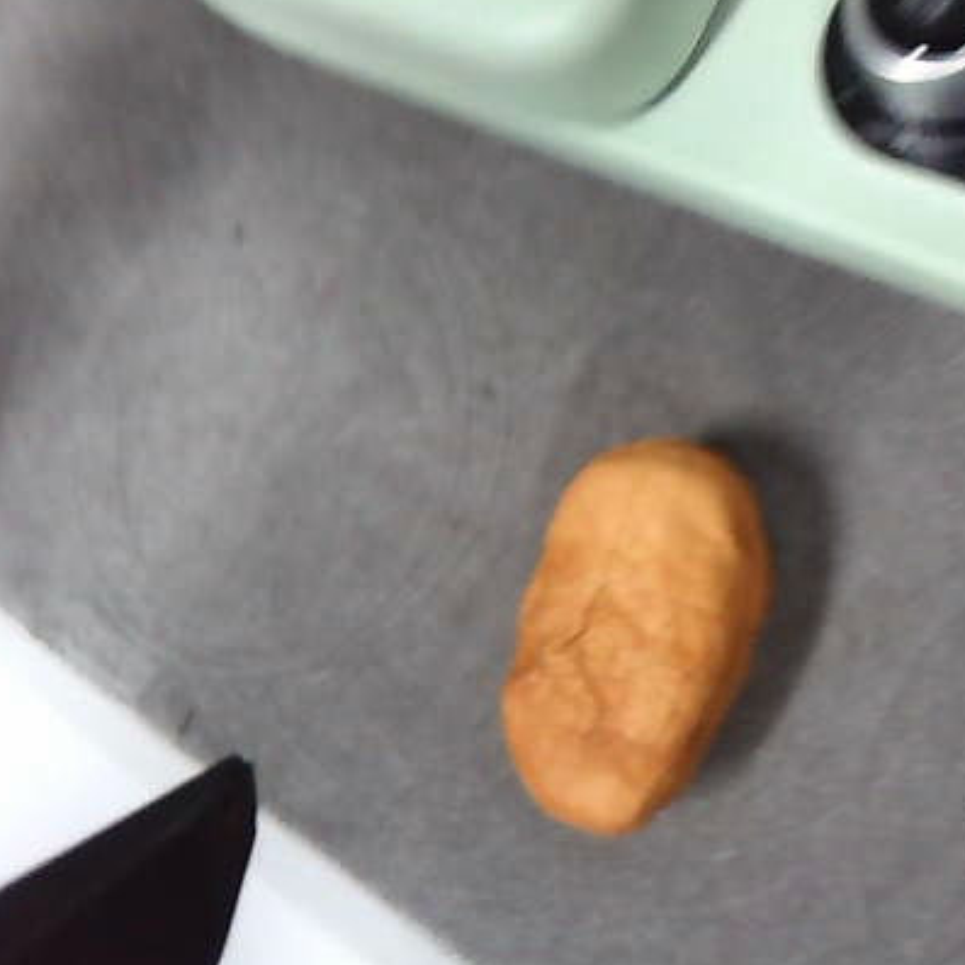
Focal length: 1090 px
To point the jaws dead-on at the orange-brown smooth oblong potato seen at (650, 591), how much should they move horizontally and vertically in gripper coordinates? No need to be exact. 0.01 m to the right, then 0.03 m down
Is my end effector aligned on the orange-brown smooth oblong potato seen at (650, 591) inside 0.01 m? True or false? false
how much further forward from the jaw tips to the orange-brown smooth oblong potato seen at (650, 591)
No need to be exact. 0.11 m
